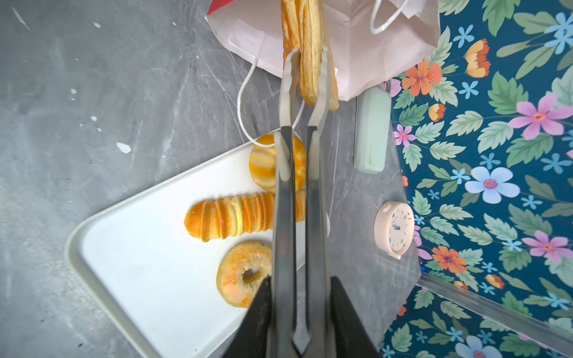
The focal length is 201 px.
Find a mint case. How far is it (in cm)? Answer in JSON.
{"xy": [372, 130], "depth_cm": 41.1}
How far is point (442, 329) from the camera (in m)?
0.559
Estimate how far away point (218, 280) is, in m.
0.262
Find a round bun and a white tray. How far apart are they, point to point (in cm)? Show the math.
Round bun: at (262, 164), depth ≈ 26.9 cm
White tray: at (140, 263), depth ≈ 23.3 cm
Offset across the image ≈ 17.5 cm
Depth offset = 26.9 − 23.3 = 3.6 cm
Total distance = √(offset across the image² + depth offset²) = √(17.5² + 3.6²) = 17.9 cm
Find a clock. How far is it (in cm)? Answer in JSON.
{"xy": [394, 229], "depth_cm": 49.7}
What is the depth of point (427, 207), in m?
0.582
